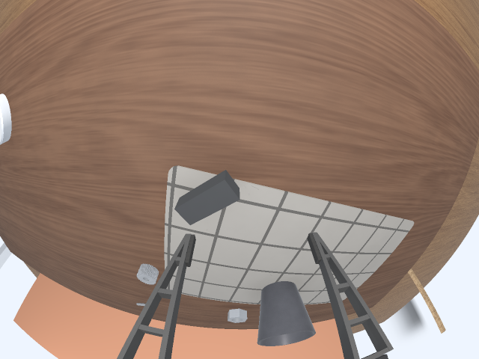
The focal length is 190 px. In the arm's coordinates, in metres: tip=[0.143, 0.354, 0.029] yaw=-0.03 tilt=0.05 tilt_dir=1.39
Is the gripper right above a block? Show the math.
Block: at (208, 198)
Where the gripper would land: (246, 177)
Offset right in the image ≈ -0.037 m
Offset up in the image ≈ -0.010 m
Image right, in the arm's axes = (cos(yaw), sin(yaw)) = (cos(-0.03), sin(-0.03)) = (1.000, -0.030)
Image up, in the arm's axes = (-sin(yaw), cos(yaw)) = (0.030, 1.000)
Move = offset right × image right + offset up × image up = -0.037 × (1.000, -0.030) + (-0.010) × (0.030, 1.000) = (-0.037, -0.009) m
Goal = tip + move = (0.143, 0.354) + (-0.037, -0.009) = (0.106, 0.345) m
Length of the move = √((-0.037)² + (-0.009)²) = 0.038 m
Lined up (within 0.02 m)? 0.038 ≥ 0.02, so no
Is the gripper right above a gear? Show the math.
Gear: at (147, 273)
Where the gripper would land: (246, 177)
Offset right in the image ≈ -0.150 m
Offset up in the image ≈ -0.160 m
Image right, in the arm's axes = (cos(yaw), sin(yaw)) = (cos(-0.03), sin(-0.03)) = (1.000, -0.030)
Image up, in the arm's axes = (-sin(yaw), cos(yaw)) = (0.030, 1.000)
Move = offset right × image right + offset up × image up = -0.150 × (1.000, -0.030) + (-0.160) × (0.030, 1.000) = (-0.155, -0.155) m
Goal = tip + move = (0.143, 0.354) + (-0.155, -0.155) = (-0.012, 0.199) m
Length of the move = √((-0.155)² + (-0.155)²) = 0.219 m
Lined up (within 0.02 m)? 0.219 ≥ 0.02, so no
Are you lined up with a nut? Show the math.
Nut: at (237, 315)
Where the gripper would land: (246, 177)
Offset right in the image ≈ -0.010 m
Offset up in the image ≈ -0.312 m
Image right, in the arm's axes = (cos(yaw), sin(yaw)) = (cos(-0.03), sin(-0.03)) = (1.000, -0.030)
Image up, in the arm's axes = (-sin(yaw), cos(yaw)) = (0.030, 1.000)
Move = offset right × image right + offset up × image up = -0.010 × (1.000, -0.030) + (-0.312) × (0.030, 1.000) = (-0.019, -0.312) m
Goal = tip + move = (0.143, 0.354) + (-0.019, -0.312) = (0.124, 0.042) m
Length of the move = √((-0.019)² + (-0.312)²) = 0.313 m
Lined up (within 0.02 m)? 0.313 ≥ 0.02, so no
